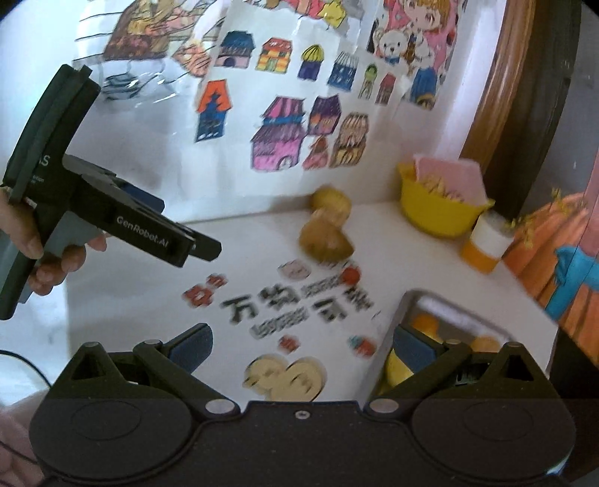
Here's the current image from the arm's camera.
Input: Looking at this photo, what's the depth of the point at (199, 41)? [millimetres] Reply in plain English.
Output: In this image, the depth of the point at (199, 41) is roughly 224 mm.
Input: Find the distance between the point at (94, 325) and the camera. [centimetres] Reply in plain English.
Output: The depth of the point at (94, 325) is 21.0 cm.
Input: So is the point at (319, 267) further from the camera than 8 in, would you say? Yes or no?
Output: yes
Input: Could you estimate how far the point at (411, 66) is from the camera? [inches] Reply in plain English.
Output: The point at (411, 66) has a depth from the camera of 15.8 in.
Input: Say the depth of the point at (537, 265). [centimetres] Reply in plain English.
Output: In camera coordinates, the point at (537, 265) has a depth of 60.7 cm.
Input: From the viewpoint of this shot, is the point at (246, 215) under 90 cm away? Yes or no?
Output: yes
